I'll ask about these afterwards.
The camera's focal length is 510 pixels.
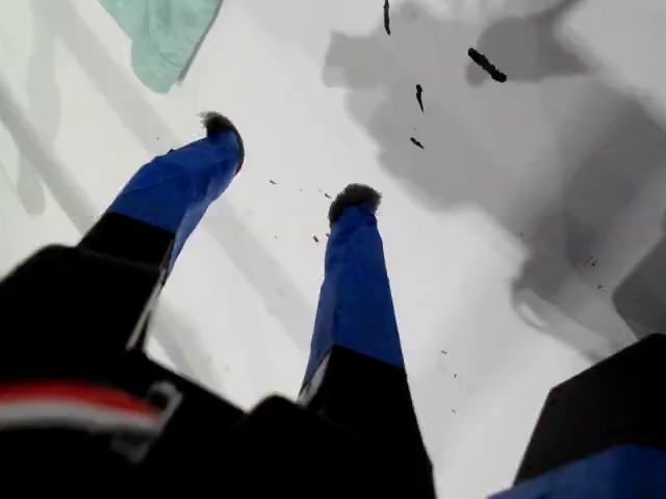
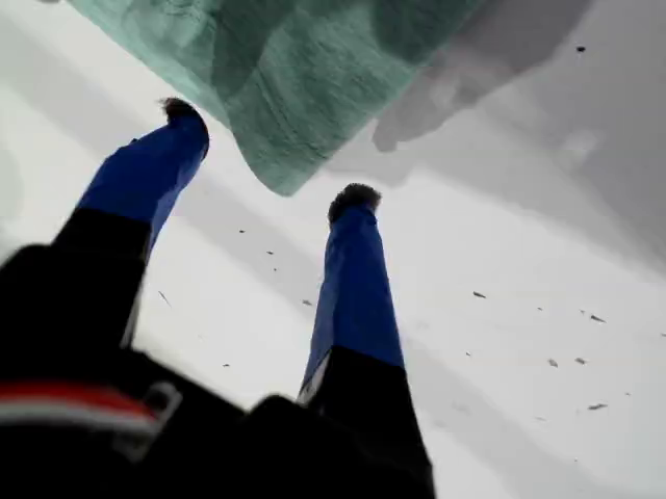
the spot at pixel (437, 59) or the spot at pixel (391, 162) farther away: the spot at pixel (391, 162)
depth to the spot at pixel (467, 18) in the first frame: 15.1 centimetres
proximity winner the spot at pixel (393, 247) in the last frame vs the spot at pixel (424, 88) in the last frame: the spot at pixel (424, 88) in the last frame
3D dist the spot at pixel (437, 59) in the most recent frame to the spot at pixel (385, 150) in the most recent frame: 3.2 centimetres
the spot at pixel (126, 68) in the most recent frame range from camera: 18.0 centimetres
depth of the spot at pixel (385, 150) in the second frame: 16.0 centimetres
